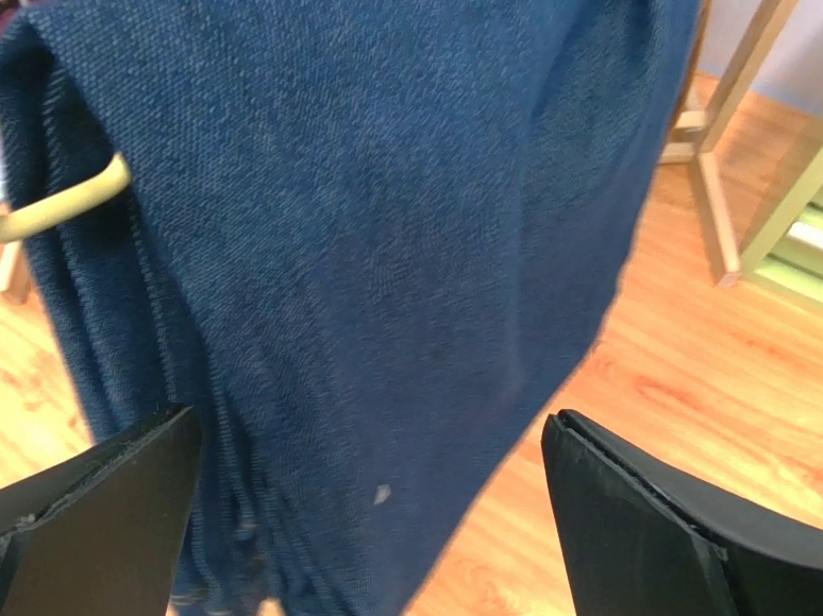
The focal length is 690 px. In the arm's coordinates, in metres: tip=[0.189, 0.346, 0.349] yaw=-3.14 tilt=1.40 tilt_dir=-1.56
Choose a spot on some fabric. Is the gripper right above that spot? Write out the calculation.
Fabric: pixel (338, 257)
Spot straight below the gripper: (367, 427)
Offset right in the image ≈ -0.003 m
Offset up in the image ≈ 0.018 m
Image right, in the arm's axes = (cos(yaw), sin(yaw)) = (cos(-3.14), sin(-3.14)) = (-1.000, -0.002)
Image up, in the arm's axes = (-sin(yaw), cos(yaw)) = (0.002, -1.000)
Move = offset right · image right + offset up · image up = -0.003 · (-1.000, -0.002) + 0.018 · (0.002, -1.000) = (0.003, -0.018) m
Goal = tip + move = (0.189, 0.346) + (0.003, -0.018) = (0.192, 0.328) m
Distance to move = √(0.003² + (-0.018)²) = 0.018 m
Lined up (within 0.02 m)? 0.018 < 0.02, so yes
